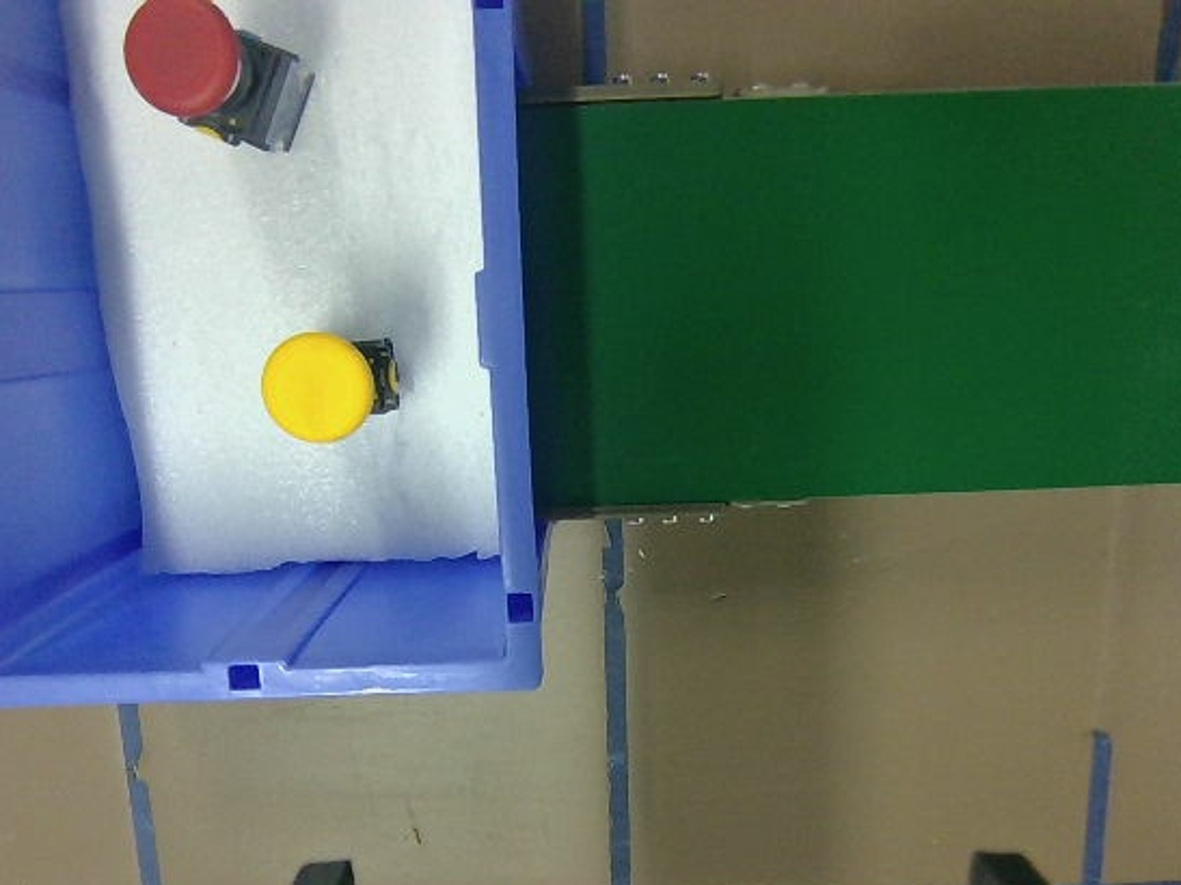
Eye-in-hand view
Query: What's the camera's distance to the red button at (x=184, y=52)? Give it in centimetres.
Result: The camera is 33.0 cm from the red button at (x=184, y=52).
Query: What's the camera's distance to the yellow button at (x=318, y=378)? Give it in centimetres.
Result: The camera is 35.0 cm from the yellow button at (x=318, y=378).
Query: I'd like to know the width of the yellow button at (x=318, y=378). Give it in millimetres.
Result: The yellow button at (x=318, y=378): about 39 mm.
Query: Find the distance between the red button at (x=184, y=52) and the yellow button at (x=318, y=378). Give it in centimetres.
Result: Straight line: 11.3 cm.
